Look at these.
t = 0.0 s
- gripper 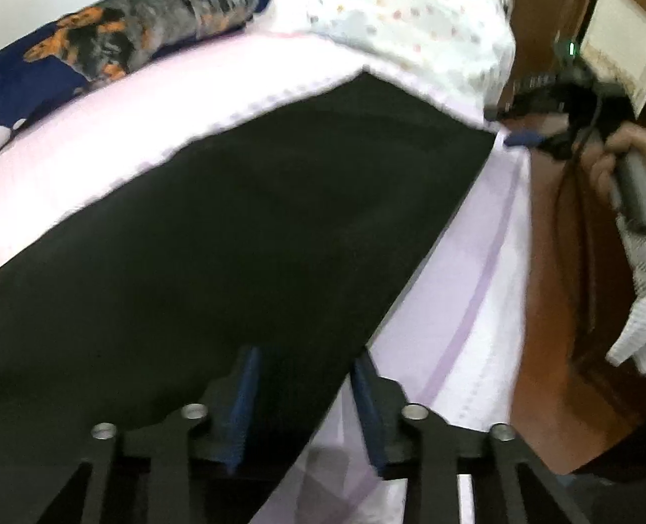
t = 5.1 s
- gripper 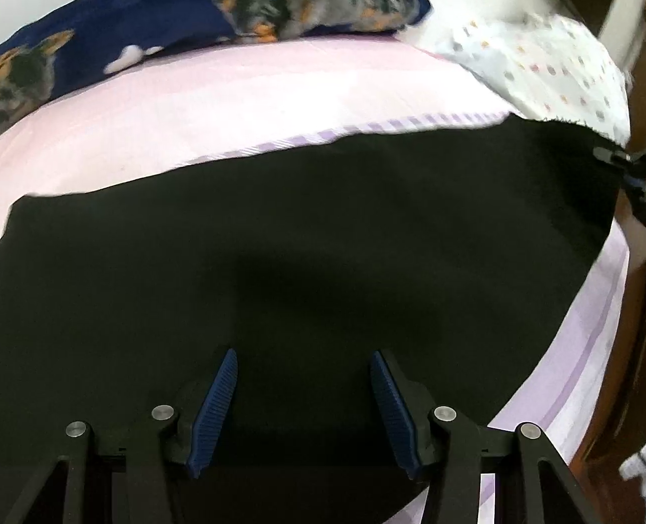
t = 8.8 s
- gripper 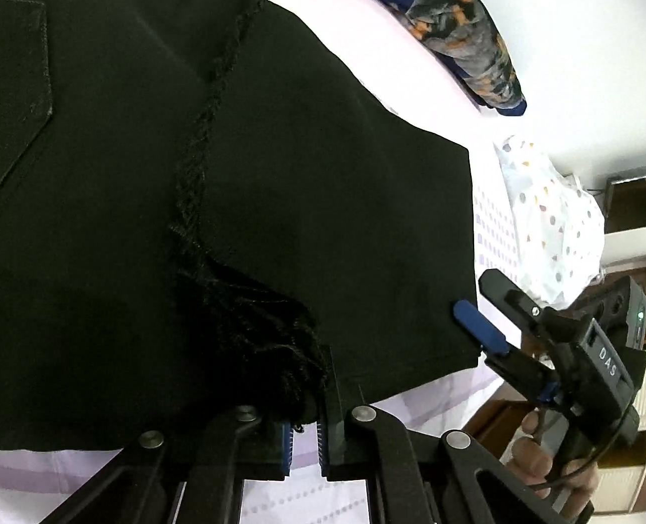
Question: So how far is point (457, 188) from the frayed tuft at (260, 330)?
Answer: Approximately 23.3 cm.

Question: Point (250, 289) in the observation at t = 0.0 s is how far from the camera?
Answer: I'd estimate 14.8 cm.

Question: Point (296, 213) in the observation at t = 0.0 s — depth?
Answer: Its depth is about 18.4 cm.

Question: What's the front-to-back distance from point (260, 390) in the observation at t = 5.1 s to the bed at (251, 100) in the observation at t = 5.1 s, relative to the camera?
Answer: I'd say 13.1 cm.

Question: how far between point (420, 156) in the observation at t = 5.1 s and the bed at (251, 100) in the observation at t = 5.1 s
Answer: Around 15.5 cm.

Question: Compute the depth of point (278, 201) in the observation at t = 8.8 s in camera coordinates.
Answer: That's 12.8 cm.

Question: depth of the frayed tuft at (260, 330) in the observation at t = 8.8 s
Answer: The depth is 10.5 cm.

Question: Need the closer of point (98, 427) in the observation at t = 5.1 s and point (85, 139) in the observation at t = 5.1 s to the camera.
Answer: Point (98, 427) in the observation at t = 5.1 s is closer to the camera.

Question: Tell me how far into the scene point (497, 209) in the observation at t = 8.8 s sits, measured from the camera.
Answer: It's roughly 45.2 cm from the lens.

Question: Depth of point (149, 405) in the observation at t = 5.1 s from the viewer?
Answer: Roughly 10.0 cm.

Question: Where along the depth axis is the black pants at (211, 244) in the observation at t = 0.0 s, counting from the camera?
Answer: Roughly 16.0 cm from the viewpoint.

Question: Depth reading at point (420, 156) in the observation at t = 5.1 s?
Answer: Roughly 22.2 cm.

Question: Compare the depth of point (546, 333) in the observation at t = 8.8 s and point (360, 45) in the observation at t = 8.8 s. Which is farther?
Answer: Point (360, 45) in the observation at t = 8.8 s lies farther out.

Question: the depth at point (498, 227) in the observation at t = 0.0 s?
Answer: Roughly 22.5 cm from the viewpoint.

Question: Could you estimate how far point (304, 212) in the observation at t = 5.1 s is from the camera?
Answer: Its depth is about 16.8 cm.

